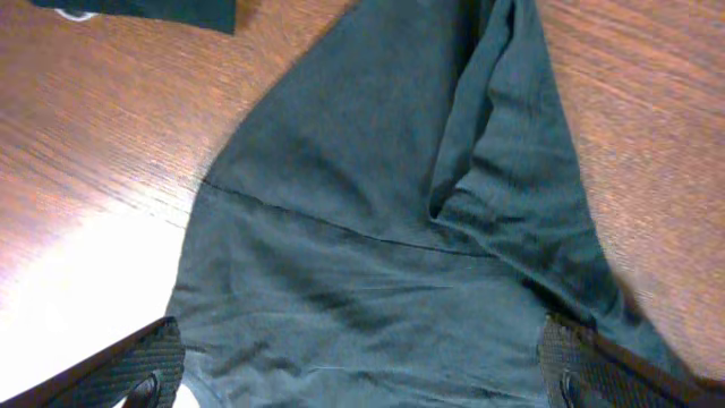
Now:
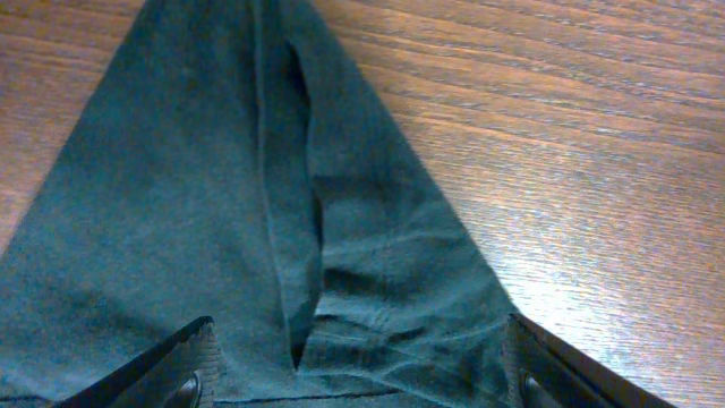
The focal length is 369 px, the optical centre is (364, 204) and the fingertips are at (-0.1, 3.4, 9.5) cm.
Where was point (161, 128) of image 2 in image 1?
[392, 36]
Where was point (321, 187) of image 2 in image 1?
[494, 96]
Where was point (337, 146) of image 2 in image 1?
[512, 72]
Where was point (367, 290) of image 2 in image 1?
[497, 178]
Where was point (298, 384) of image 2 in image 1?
[424, 235]
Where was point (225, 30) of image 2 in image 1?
out of view
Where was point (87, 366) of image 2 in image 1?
[294, 186]
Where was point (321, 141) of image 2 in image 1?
[504, 66]
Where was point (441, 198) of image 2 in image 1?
[566, 128]
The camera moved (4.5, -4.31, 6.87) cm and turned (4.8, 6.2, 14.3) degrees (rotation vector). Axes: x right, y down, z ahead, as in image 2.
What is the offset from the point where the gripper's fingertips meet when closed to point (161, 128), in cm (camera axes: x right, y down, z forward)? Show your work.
Match in image 1: (392, 36)
Lens distortion: small
With the camera's turn undone = (392, 36) rotated by (-4.8, -6.2, -14.3) degrees = (315, 74)
Parallax in x = 315 − 161 = 154 px
Pixels from centre = 315 − 364 = -49 px
Depth = (focal length × move right − pixels from centre × move ahead) ÷ parallax = (369 × 4.5 − (-49) × 6.87) ÷ 154 = (1660.5 − (-336.63)) ÷ 154 = 1997.13 ÷ 154 = 13.0 cm
Right of the camera = (x − centre x) × depth ÷ focal length = (161 − 364) × 13.0 ÷ 369 = -7.2 cm
Down from the camera = (y − centre y) × depth ÷ focal length = (128 − 204) × 13.0 ÷ 369 = -2.7 cm
From the fingertips = (right, down, depth) − fingertips = (-7.2, -2.7, 13.0) − (-0.1, 3.4, 9.5) = (-7.1, -6.1, 3.5) cm
Between the fingers? no
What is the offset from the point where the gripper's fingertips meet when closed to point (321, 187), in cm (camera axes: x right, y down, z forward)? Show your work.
Match in image 1: (494, 96)
Lens distortion: small
With the camera's turn undone = (494, 96) rotated by (-4.8, -6.2, -14.3) degrees = (423, 109)
Parallax in x = 423 − 321 = 102 px
Pixels from centre = 423 − 364 = 59 px
Depth = (focal length × move right − pixels from centre × move ahead) ÷ parallax = (369 × 4.5 − 59 × 6.87) ÷ 102 = (1660.5 − 405.33) ÷ 102 = 1255.17 ÷ 102 = 12.3 cm
Right of the camera = (x − centre x) × depth ÷ focal length = (321 − 364) × 12.3 ÷ 369 = -1.4 cm
Down from the camera = (y − centre y) × depth ÷ focal length = (187 − 204) × 12.3 ÷ 369 = -0.6 cm
From the fingertips = (right, down, depth) − fingertips = (-1.4, -0.6, 12.3) − (-0.1, 3.4, 9.5) = (-1.3, -4.0, 2.8) cm
Between the fingers? no
